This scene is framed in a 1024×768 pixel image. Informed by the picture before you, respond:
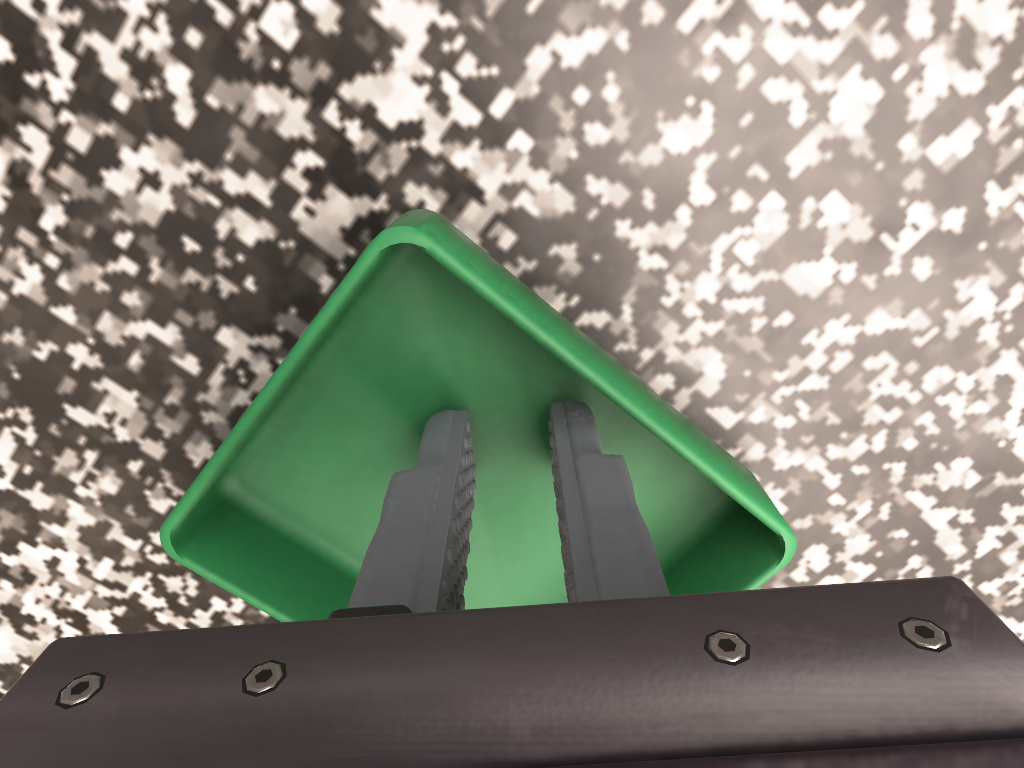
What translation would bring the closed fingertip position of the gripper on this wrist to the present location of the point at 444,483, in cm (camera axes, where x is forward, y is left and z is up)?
(-3.6, 1.4, -0.6)

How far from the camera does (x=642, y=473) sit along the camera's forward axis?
168mm

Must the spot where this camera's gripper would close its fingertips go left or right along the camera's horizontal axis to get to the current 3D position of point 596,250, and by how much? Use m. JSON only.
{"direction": "right", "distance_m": 0.020}

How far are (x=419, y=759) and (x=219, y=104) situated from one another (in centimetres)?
13.6

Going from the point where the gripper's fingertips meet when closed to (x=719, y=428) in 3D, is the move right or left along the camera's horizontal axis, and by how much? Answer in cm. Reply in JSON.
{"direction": "right", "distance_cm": 5.6}

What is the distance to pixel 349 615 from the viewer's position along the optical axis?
89 millimetres

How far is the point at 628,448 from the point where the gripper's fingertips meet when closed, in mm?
31

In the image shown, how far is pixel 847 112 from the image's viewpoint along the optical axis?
0.14 metres

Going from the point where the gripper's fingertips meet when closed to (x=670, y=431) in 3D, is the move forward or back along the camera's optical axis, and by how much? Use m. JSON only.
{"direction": "back", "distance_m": 0.029}

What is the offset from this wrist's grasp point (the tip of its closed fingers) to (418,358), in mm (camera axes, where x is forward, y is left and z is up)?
(-8, 23, 21)

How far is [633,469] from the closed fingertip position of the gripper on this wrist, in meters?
0.03

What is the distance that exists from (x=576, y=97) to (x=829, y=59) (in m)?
0.05

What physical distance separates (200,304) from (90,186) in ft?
0.11

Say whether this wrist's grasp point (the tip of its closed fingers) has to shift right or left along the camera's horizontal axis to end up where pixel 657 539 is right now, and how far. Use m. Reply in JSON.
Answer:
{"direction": "right", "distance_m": 0.042}

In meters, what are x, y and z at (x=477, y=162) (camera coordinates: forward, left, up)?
(0.140, 0.008, 0.050)

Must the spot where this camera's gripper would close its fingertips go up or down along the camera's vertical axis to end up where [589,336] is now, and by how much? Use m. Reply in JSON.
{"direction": "up", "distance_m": 0.027}

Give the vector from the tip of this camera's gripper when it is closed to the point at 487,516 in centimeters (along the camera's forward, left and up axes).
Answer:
(1.1, 0.7, -2.3)

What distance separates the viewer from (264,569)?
160 millimetres

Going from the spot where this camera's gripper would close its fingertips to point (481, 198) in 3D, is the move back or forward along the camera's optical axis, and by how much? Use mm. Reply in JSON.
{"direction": "back", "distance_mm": 20}

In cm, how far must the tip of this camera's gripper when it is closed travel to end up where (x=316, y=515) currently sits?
6.0
